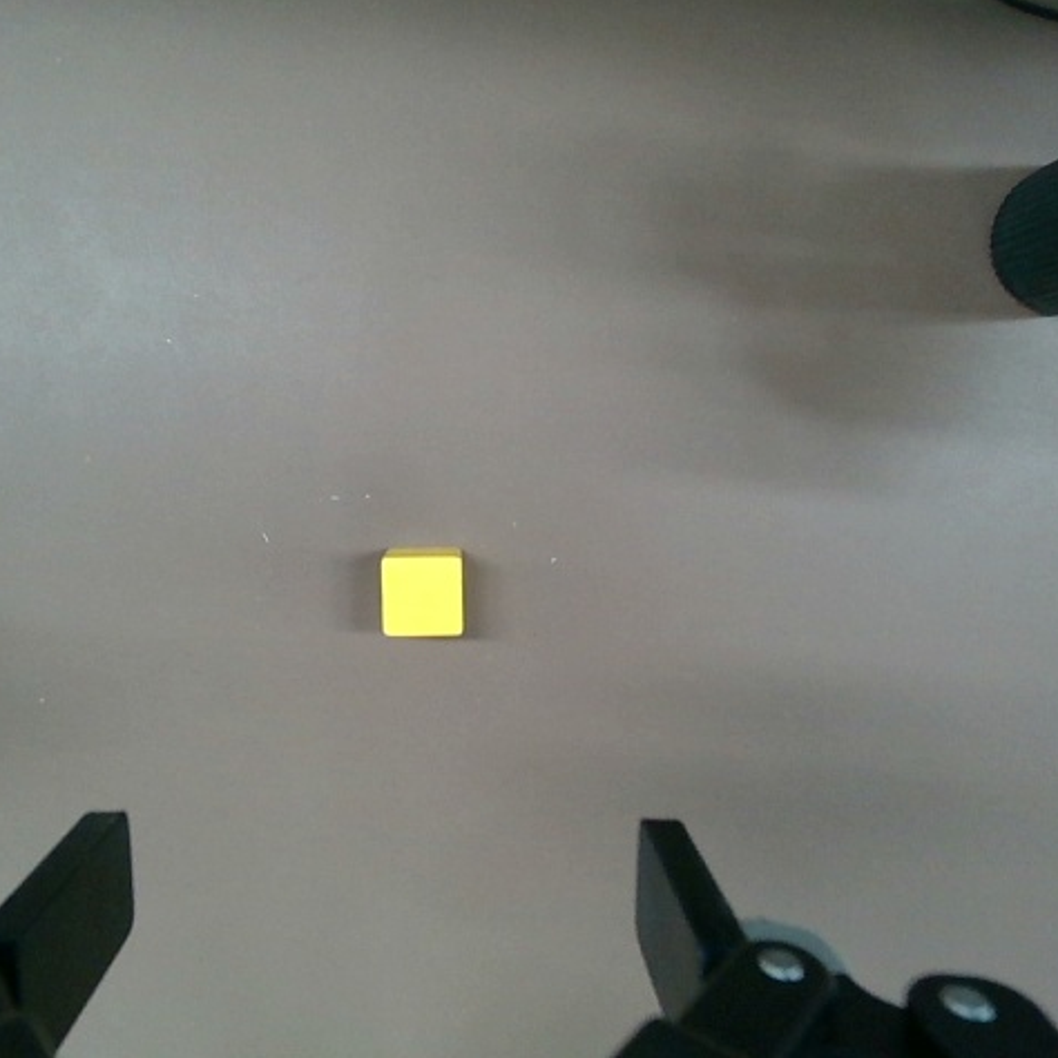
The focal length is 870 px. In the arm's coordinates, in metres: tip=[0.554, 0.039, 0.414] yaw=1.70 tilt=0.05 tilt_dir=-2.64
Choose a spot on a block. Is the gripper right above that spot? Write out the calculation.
Block: at (425, 592)
Where the gripper would land: (438, 581)
Gap right in the picture ≈ -0.008 m
Gap up in the picture ≈ -0.007 m
Picture right, in the arm's axes = (cos(yaw), sin(yaw)) = (cos(1.70), sin(1.70)) = (-0.129, 0.992)
Picture up, in the arm's axes = (-sin(yaw), cos(yaw)) = (-0.992, -0.129)
Move = gap right × picture right + gap up × picture up = -0.008 × (-0.129, 0.992) + (-0.007) × (-0.992, -0.129) = (0.008, -0.007) m
Goal = tip + move = (0.554, 0.039) + (0.008, -0.007) = (0.562, 0.032) m
Distance to move = √(0.008² + (-0.007)²) = 0.011 m
Lined up (within 0.02 m)? 0.011 < 0.02, so yes
